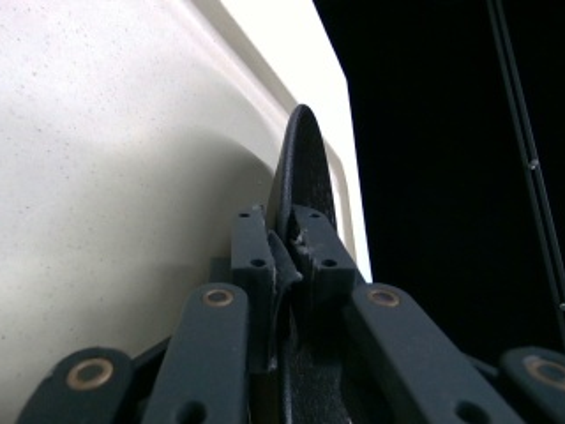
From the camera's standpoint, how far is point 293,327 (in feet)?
0.295

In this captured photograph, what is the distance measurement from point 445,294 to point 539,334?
0.765ft

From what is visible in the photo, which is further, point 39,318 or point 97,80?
point 97,80

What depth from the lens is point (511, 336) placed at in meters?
1.064

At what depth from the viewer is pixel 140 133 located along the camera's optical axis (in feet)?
0.413

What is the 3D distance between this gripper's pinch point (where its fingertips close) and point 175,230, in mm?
46

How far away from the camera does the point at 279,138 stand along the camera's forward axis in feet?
0.867

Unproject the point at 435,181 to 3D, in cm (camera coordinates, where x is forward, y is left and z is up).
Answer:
(115.7, -43.8, 9.0)

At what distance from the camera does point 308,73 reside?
0.376 meters

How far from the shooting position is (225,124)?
7.37 inches

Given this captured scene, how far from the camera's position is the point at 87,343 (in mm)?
96

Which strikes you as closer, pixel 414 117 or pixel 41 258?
pixel 41 258

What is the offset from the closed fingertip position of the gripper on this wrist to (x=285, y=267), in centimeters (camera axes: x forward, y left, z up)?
(-2.2, -0.2, -0.6)

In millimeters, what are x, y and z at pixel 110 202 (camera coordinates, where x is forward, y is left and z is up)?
(109, 51, 3)

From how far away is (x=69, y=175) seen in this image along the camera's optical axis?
0.096 metres

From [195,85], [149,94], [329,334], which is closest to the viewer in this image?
[329,334]

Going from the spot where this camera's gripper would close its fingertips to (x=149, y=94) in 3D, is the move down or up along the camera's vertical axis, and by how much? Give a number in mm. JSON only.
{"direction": "up", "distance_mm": 50}

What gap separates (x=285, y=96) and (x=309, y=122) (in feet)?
0.235

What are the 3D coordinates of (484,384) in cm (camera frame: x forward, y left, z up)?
(5.4, -2.7, -2.3)

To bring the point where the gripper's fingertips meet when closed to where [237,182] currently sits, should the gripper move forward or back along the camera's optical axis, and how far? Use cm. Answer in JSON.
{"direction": "forward", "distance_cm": 7.9}

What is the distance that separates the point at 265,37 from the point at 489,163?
1.044m

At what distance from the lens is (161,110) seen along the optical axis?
0.139 metres

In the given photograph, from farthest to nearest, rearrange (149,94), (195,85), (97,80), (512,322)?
(512,322), (195,85), (149,94), (97,80)

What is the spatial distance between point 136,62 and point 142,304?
8.2cm

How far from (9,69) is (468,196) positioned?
1204 millimetres

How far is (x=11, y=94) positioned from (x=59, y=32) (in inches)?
1.03

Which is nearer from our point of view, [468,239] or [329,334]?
[329,334]
